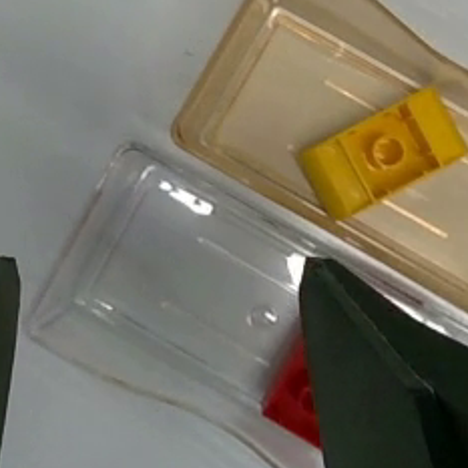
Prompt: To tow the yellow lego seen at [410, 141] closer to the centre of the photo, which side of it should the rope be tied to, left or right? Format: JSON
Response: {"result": "left"}

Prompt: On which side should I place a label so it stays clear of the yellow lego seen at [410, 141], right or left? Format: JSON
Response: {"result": "left"}

